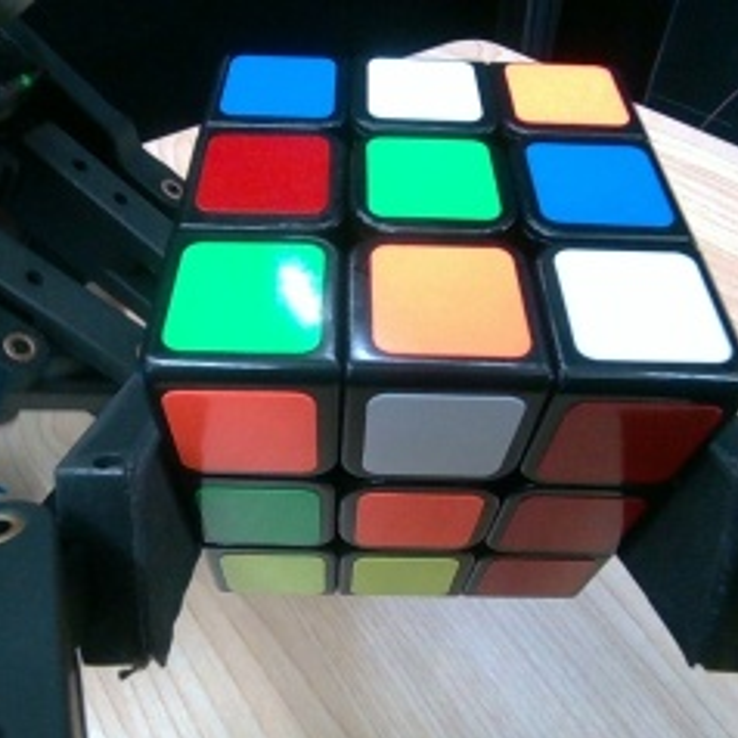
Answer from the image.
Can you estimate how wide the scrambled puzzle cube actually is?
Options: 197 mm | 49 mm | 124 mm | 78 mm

49 mm

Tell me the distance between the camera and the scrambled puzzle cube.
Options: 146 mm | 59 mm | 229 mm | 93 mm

59 mm

